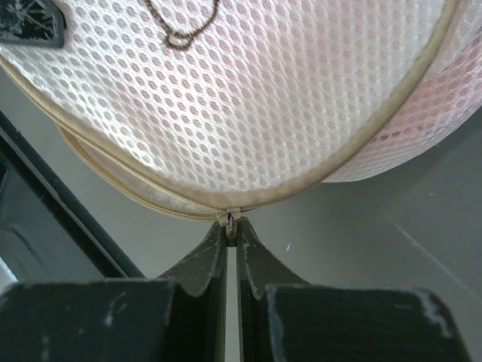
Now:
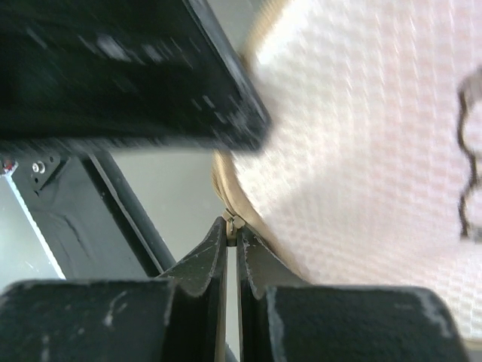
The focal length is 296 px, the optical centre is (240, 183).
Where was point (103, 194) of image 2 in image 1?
[42, 196]
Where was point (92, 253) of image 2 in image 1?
[43, 259]
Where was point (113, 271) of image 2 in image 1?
[64, 271]
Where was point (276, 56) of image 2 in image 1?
out of view
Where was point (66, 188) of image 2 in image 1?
[10, 201]
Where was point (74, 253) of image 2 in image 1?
[28, 264]
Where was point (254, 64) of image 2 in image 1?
out of view
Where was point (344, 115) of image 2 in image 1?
out of view
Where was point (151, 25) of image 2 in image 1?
out of view
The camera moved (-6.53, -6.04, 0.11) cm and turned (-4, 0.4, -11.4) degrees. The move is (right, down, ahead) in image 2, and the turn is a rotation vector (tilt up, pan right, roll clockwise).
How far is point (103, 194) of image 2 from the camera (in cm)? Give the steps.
Same point in image 1: (42, 196)
Lens distortion: small
Without the rotation = (42, 196) rotated by (4, -0.4, 11.4) degrees = (42, 136)
Shift in x = 42 - 103 = -61 px
Pixels from centre = 42 - 240 = -198 px
Depth = (focal length × move right - pixels from centre × move ahead) / shift = (296 × (-6.53) - (-198) × 0.11) / (-61) = (-1932.88 - (-21.78)) / (-61) = -1911.1 / (-61) = 31.3 cm
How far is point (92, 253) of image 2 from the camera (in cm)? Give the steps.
Same point in image 1: (43, 259)
Lens distortion: small
Without the rotation = (43, 259) rotated by (4, -0.4, 11.4) degrees = (33, 198)
Shift in x = 33 - 92 = -59 px
Pixels from centre = 33 - 240 = -207 px
Depth = (focal length × move right - pixels from centre × move ahead) / shift = (296 × (-6.53) - (-207) × 0.11) / (-59) = (-1932.88 - (-22.77)) / (-59) = -1910.11 / (-59) = 32.4 cm
